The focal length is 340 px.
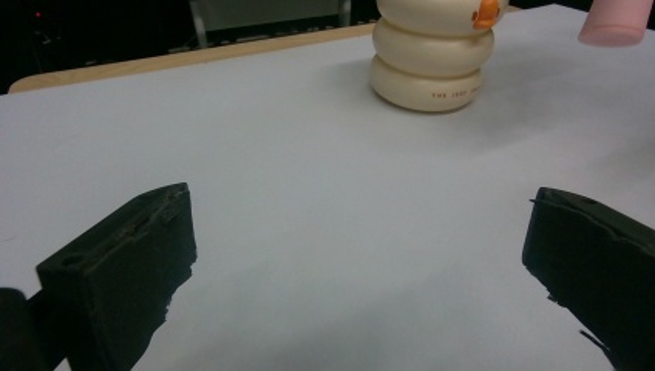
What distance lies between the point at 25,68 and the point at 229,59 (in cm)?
114.4

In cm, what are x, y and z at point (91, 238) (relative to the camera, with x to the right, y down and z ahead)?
(-4.4, 1.0, 6.2)

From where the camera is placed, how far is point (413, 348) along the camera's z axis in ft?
0.487

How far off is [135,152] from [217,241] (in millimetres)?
115

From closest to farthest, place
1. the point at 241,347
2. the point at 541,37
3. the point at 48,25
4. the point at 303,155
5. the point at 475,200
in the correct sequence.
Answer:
the point at 241,347, the point at 475,200, the point at 303,155, the point at 541,37, the point at 48,25

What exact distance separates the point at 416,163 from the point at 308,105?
11.5 centimetres

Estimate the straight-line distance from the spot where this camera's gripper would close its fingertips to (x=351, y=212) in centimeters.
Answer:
9.6

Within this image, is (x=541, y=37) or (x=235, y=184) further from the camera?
(x=541, y=37)

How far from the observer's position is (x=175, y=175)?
0.231 meters

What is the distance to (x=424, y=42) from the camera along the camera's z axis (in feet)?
0.846

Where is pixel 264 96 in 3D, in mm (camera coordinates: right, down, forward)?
(-59, -84, 316)

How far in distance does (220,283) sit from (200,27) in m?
1.642

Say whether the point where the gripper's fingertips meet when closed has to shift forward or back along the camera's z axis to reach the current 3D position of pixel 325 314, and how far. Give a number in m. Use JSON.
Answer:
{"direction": "forward", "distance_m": 0.047}

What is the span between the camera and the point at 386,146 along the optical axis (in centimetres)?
26.1

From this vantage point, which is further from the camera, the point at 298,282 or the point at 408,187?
the point at 408,187

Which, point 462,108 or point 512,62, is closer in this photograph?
point 462,108

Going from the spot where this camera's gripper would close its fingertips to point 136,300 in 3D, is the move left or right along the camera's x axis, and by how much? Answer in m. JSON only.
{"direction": "left", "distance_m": 0.047}

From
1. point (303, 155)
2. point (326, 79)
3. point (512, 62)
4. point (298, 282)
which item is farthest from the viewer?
point (512, 62)

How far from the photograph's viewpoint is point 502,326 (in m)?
0.157

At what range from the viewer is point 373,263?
18.1cm

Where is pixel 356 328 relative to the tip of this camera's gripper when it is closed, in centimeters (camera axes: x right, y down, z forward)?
(0.4, 5.9, 4.2)

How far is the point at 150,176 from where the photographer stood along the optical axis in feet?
0.754

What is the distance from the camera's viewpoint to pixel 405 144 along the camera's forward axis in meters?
0.264

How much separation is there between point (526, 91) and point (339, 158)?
22.0 cm

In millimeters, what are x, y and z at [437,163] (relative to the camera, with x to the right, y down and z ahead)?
(81, -17, 247)

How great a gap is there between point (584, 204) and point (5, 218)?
0.920ft

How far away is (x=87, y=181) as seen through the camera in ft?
0.739
